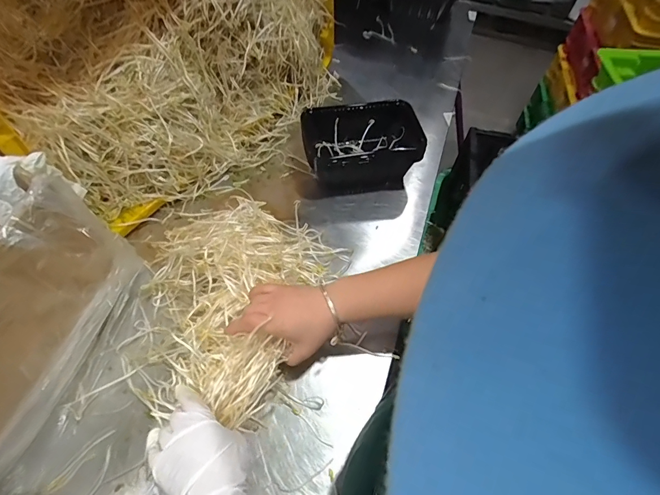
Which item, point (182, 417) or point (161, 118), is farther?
point (161, 118)

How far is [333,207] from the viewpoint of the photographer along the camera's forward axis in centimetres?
61.6

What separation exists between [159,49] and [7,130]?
250mm

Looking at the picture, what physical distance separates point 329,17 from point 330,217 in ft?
1.265

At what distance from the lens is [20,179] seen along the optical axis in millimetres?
372

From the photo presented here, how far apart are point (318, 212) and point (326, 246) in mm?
66

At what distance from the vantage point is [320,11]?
68.2 centimetres

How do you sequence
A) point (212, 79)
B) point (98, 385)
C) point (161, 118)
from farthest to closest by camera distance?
point (212, 79) > point (161, 118) > point (98, 385)

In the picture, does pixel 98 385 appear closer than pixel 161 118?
Yes

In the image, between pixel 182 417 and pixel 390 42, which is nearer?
pixel 182 417

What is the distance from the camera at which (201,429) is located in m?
0.358

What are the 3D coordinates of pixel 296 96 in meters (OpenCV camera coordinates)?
(-0.063, -0.287, 0.729)

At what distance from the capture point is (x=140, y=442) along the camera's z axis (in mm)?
425

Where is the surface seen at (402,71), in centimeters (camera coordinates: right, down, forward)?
(15.7, -38.0, 82.6)

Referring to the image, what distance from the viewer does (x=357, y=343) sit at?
50.3cm

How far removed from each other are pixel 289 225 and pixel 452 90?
0.476m

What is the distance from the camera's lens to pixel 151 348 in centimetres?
47.5

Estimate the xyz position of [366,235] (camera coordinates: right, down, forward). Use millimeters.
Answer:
(56, -19, 588)

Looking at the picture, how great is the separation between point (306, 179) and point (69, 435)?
0.462 meters

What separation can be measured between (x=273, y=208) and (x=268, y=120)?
19.5cm

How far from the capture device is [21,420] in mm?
375

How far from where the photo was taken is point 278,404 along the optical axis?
45.2 cm

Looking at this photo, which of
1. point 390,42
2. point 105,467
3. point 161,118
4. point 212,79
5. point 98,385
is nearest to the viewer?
point 105,467
